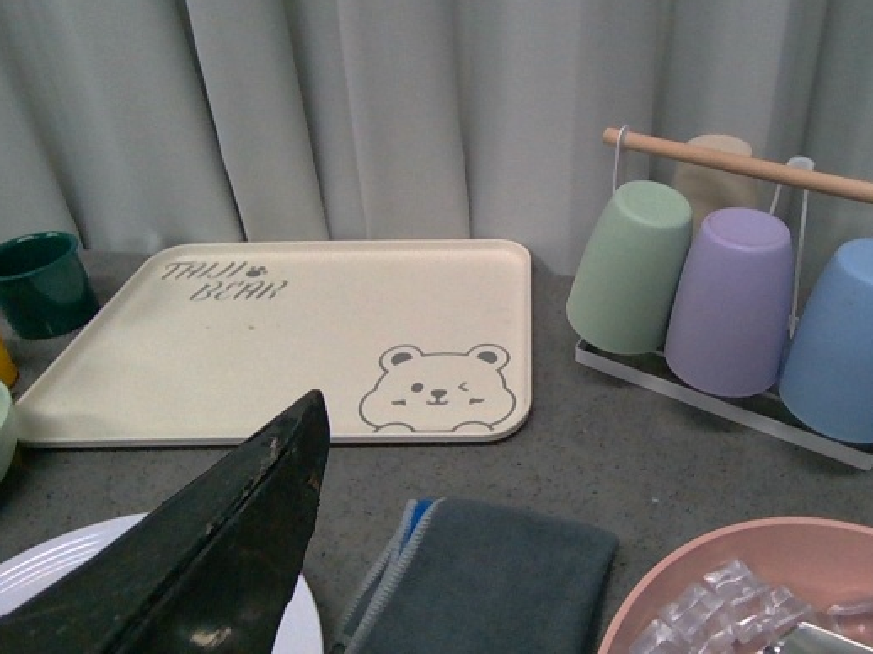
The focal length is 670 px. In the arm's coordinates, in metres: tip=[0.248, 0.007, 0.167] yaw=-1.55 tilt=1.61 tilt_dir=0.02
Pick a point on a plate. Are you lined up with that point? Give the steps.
Plate: at (22, 577)
Going straight down, the gripper lands: below the picture
Offset right in the picture ≈ -0.287 m
Offset up in the picture ≈ 0.155 m
Picture right, in the arm's axes = (cos(yaw), sin(yaw)) = (cos(-1.55), sin(-1.55)) = (0.021, -1.000)
Picture up, in the arm's axes = (-sin(yaw), cos(yaw)) = (1.000, 0.021)
Move = offset right × picture right + offset up × picture up = -0.287 × (0.021, -1.000) + 0.155 × (1.000, 0.021) = (0.149, 0.290) m
Target = tip + move = (0.248, 0.007) + (0.149, 0.290) = (0.397, 0.297) m
Length of the move = √(0.149² + 0.290²) = 0.326 m
Lined up (within 0.02 m)? 0.326 ≥ 0.02, so no
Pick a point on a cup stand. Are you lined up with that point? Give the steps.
Cup stand: at (760, 413)
Going straight down, the gripper lands: below the picture
Offset right in the picture ≈ 0.144 m
Offset up in the picture ≈ 0.288 m
Picture right, in the arm's axes = (cos(yaw), sin(yaw)) = (cos(-1.55), sin(-1.55)) = (0.021, -1.000)
Picture up, in the arm's axes = (-sin(yaw), cos(yaw)) = (1.000, 0.021)
Move = offset right × picture right + offset up × picture up = 0.144 × (0.021, -1.000) + 0.288 × (1.000, 0.021) = (0.291, -0.138) m
Target = tip + move = (0.248, 0.007) + (0.291, -0.138) = (0.539, -0.131) m
Length of the move = √(0.291² + (-0.138)²) = 0.322 m
Lined up (within 0.02 m)? 0.322 ≥ 0.02, so no
